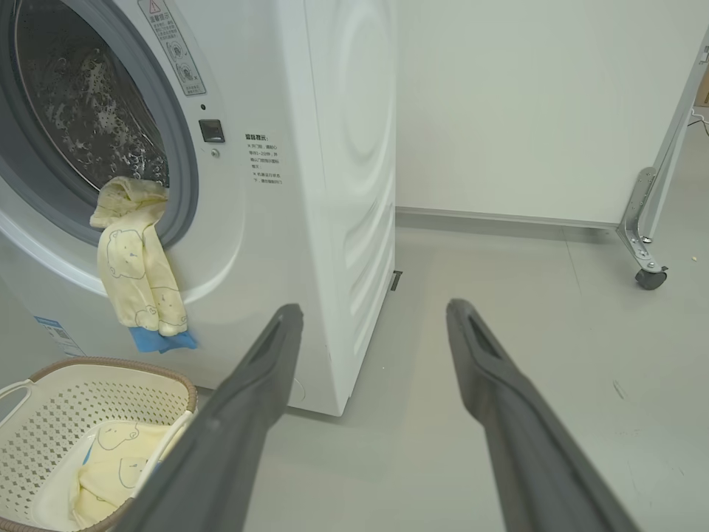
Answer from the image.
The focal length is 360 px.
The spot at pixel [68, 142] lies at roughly 22.2 inches from the camera.
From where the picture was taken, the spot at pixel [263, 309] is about 18.9 inches away.
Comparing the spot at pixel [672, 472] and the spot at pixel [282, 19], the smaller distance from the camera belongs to the spot at pixel [282, 19].
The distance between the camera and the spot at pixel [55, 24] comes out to 19.3 inches.
